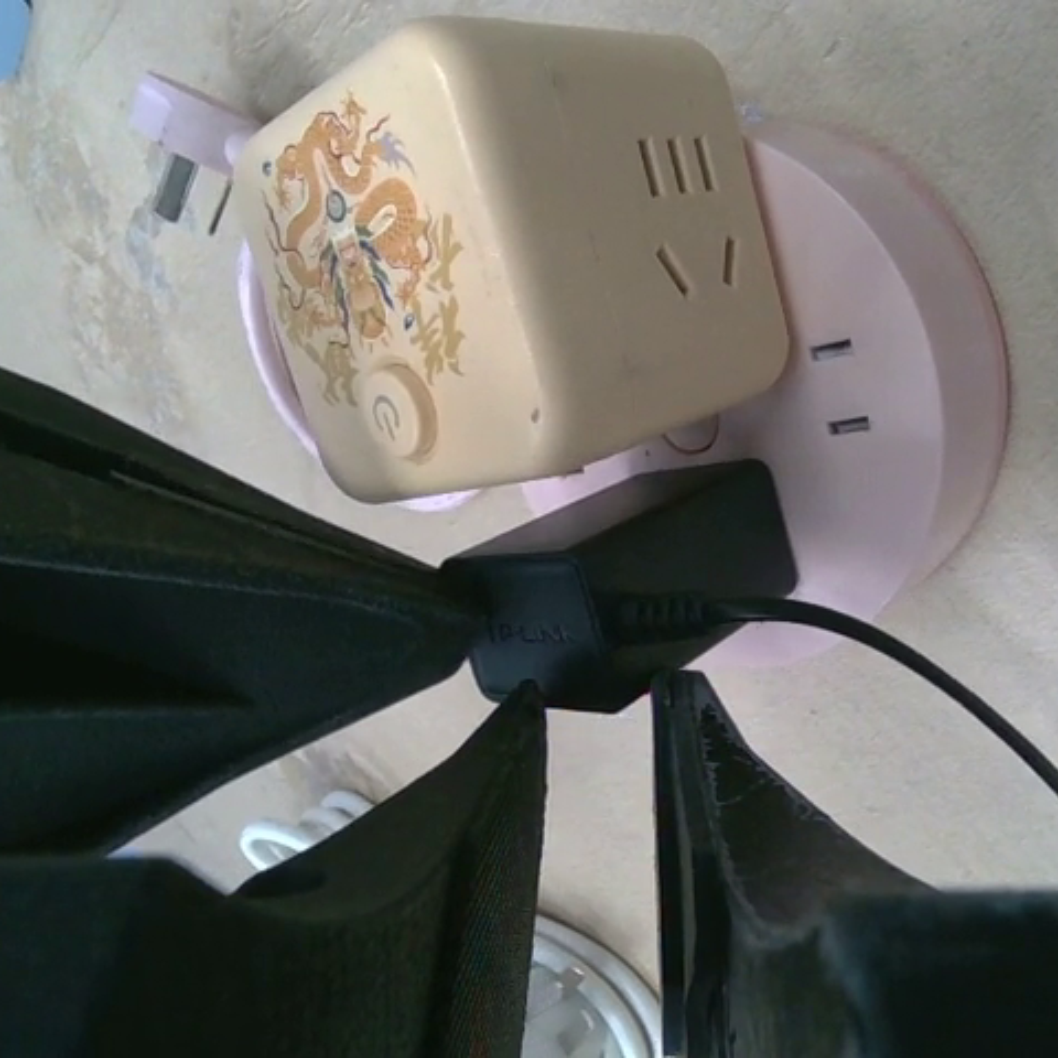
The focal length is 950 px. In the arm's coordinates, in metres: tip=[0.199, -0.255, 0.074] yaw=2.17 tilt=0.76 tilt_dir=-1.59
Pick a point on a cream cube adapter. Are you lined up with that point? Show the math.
Cream cube adapter: at (494, 199)
Where the gripper would land if it went straight down: (618, 692)
Error right in the picture: about -0.005 m
Error up in the picture: about 0.074 m
Picture right, in the arm's axes = (cos(yaw), sin(yaw)) = (cos(2.17), sin(2.17)) = (-0.564, 0.826)
Picture up, in the arm's axes = (-sin(yaw), cos(yaw)) = (-0.826, -0.564)
Move = error right * picture right + error up * picture up = -0.005 * (-0.564, 0.826) + 0.074 * (-0.826, -0.564) = (-0.058, -0.046) m
Goal = tip + move = (0.199, -0.255) + (-0.058, -0.046) = (0.141, -0.301) m
Distance to move = sqrt((-0.058)^2 + (-0.046)^2) = 0.074 m
Lined up (within 0.02 m)? 0.074 >= 0.02, so no
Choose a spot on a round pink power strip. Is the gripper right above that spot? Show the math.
Round pink power strip: at (871, 430)
Where the gripper would land if it went straight down: (618, 692)
Error right in the picture: about 0.017 m
Error up in the picture: about 0.036 m
Picture right, in the arm's axes = (cos(yaw), sin(yaw)) = (cos(2.17), sin(2.17)) = (-0.564, 0.826)
Picture up, in the arm's axes = (-sin(yaw), cos(yaw)) = (-0.826, -0.564)
Move = error right * picture right + error up * picture up = 0.017 * (-0.564, 0.826) + 0.036 * (-0.826, -0.564) = (-0.039, -0.006) m
Goal = tip + move = (0.199, -0.255) + (-0.039, -0.006) = (0.160, -0.261) m
Distance to move = sqrt((-0.039)^2 + (-0.006)^2) = 0.039 m
Lined up (within 0.02 m)? 0.039 >= 0.02, so no
